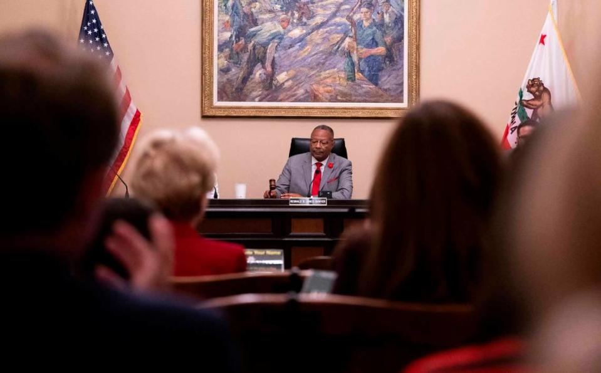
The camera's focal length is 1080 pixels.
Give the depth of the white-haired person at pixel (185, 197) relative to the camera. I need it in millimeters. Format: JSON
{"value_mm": 4115}

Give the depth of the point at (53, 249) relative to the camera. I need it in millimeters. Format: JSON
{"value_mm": 3101}

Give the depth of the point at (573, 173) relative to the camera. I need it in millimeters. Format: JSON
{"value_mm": 2774}

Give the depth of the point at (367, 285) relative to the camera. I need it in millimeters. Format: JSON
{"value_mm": 3801}

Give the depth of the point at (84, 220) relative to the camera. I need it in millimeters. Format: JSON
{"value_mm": 3136}

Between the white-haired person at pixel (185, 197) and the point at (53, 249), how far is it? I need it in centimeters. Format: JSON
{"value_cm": 105.8}

